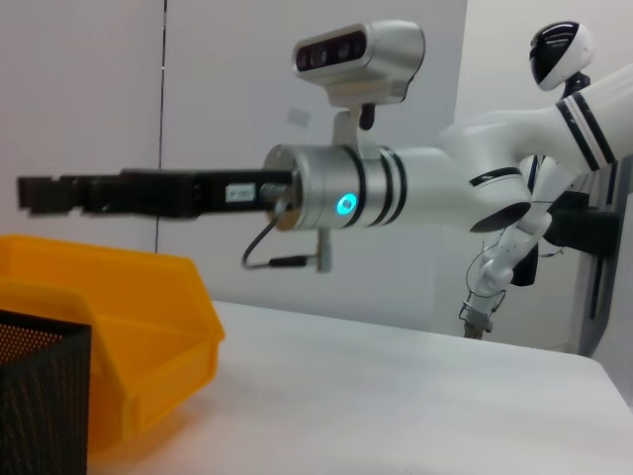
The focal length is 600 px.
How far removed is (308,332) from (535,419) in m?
0.286

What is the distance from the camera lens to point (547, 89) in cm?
192.9

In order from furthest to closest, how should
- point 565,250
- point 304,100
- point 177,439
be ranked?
1. point 565,250
2. point 304,100
3. point 177,439

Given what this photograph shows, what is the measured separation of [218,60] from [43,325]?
0.554m

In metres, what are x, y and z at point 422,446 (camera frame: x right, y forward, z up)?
(0.087, 0.468, -0.159)

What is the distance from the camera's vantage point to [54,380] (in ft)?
1.044

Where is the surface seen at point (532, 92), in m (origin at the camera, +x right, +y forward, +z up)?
(0.848, 2.320, 0.564)

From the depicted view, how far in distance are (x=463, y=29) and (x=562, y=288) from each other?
1.796m

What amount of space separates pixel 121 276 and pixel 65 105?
1.388 ft

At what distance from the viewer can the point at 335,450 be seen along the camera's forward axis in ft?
1.485

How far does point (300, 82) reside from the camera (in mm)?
803

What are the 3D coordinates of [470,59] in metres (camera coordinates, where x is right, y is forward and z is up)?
(0.619, 2.349, 0.698)

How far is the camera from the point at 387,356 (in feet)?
2.188

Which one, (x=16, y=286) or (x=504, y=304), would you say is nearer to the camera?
(x=16, y=286)

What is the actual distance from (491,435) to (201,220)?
20.14 inches

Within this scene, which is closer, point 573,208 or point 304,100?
point 304,100

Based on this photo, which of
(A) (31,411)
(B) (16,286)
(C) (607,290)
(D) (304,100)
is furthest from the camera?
(C) (607,290)

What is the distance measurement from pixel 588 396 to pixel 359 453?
280 mm

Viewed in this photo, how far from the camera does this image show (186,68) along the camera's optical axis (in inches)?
32.93

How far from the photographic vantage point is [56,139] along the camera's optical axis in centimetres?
85.0

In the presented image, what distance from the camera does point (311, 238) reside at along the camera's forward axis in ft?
2.717

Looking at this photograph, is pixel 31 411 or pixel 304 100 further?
pixel 304 100

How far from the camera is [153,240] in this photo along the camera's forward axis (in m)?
0.881
